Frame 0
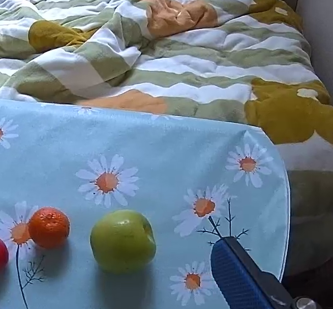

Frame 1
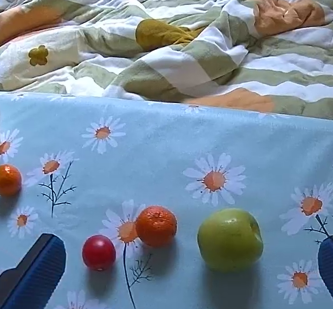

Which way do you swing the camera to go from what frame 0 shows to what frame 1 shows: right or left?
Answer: Left
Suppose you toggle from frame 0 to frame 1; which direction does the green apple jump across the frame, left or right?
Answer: Right
